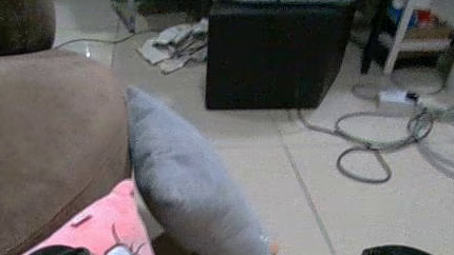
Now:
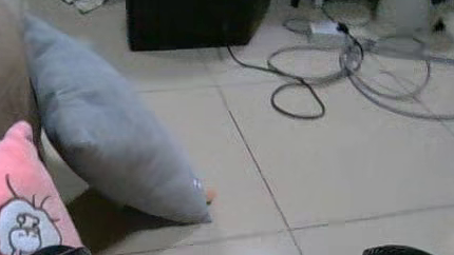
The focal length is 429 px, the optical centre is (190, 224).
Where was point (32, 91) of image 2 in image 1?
[128, 149]
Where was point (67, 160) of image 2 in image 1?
[153, 212]
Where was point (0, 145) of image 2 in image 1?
[109, 199]
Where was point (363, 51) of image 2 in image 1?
[433, 119]
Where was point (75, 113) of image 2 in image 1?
[166, 172]
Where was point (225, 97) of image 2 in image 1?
[292, 157]
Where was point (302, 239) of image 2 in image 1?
out of view
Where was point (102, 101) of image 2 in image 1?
[189, 163]
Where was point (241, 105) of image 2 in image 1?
[307, 166]
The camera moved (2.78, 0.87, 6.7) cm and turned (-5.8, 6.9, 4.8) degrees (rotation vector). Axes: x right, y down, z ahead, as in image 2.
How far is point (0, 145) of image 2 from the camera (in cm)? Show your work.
Match in image 1: (109, 199)
Lens distortion: small
With the camera's turn undone = (109, 199) rotated by (5.8, -6.9, -4.8) degrees = (49, 163)
Parallax in x = 49 - 0 = 49 px
Pixels from centre = 49 - 190 = -141 px
Depth = (focal length · move right - pixels from centre · move ahead) / parallax = (429 · 2.78 - (-141) · 6.7) / 49 = (1192.62 - (-944.7)) / 49 = 2137.32 / 49 = 43.6 cm
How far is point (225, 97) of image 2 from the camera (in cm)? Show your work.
Match in image 1: (292, 157)
Lens distortion: small
With the camera's turn undone = (292, 157) rotated by (5.8, -6.9, -4.8) degrees = (233, 107)
Parallax in y = 107 - 97 = 10 px
Pixels from centre = 107 - 224 = -117 px
Depth = (focal length · move down - pixels from centre · move ahead) / parallax = (429 · 0.87 - (-117) · 6.7) / 10 = (373.23 - (-783.9)) / 10 = 1157.13 / 10 = 115.7 cm
